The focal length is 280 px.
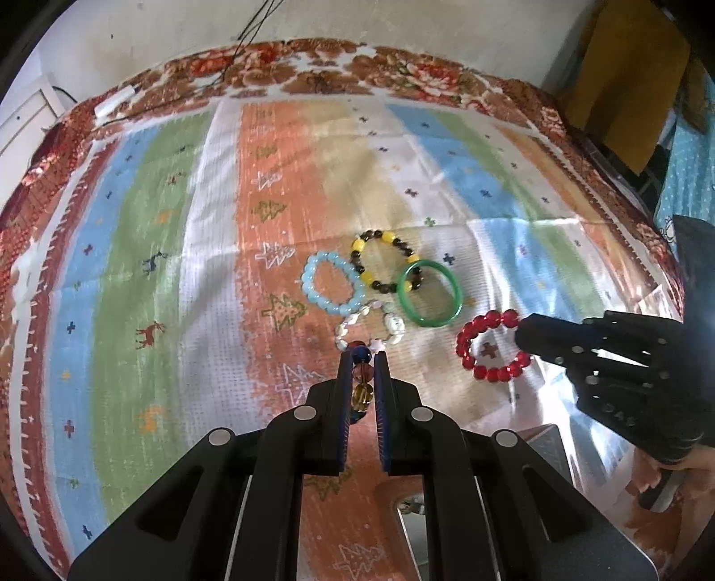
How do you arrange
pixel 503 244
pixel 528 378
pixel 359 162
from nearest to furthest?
pixel 528 378 < pixel 503 244 < pixel 359 162

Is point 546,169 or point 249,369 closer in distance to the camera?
point 249,369

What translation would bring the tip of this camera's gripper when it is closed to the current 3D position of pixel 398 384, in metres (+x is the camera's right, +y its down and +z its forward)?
(0.013, -0.003, -0.036)

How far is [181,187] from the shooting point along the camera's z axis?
29.8 centimetres

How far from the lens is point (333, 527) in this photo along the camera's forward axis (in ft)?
0.513

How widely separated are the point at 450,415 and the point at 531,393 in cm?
9.9

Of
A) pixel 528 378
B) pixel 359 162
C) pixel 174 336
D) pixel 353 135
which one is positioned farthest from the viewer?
pixel 353 135

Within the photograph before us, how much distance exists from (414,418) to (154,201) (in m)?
0.397

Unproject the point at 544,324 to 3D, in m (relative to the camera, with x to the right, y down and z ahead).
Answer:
(0.121, 0.019, 0.152)

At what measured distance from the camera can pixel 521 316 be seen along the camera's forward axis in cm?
29.0

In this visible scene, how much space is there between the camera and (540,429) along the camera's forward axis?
0.157 metres

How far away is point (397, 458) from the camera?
6.4 centimetres

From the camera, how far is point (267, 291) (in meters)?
0.251

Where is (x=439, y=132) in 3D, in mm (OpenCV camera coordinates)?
(161, -340, 486)

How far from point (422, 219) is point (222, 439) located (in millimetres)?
323

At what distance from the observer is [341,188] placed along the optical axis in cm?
33.8

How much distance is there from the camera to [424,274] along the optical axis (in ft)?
0.962

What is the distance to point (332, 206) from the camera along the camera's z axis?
12.55 inches

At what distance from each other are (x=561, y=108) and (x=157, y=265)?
52.59 inches

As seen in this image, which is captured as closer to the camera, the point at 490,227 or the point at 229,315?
the point at 229,315

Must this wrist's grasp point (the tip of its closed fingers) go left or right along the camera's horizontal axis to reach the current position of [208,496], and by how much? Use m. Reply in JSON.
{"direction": "left", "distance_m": 0.035}

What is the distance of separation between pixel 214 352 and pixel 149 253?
0.154 m

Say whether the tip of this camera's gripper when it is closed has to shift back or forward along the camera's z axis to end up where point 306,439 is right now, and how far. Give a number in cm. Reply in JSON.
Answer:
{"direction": "back", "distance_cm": 6.0}

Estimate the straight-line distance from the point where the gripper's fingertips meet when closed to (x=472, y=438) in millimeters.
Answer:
70

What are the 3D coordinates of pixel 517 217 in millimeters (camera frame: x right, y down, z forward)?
(251, -125, 381)

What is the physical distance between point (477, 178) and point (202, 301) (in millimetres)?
447

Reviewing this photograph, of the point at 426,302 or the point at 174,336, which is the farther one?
the point at 426,302
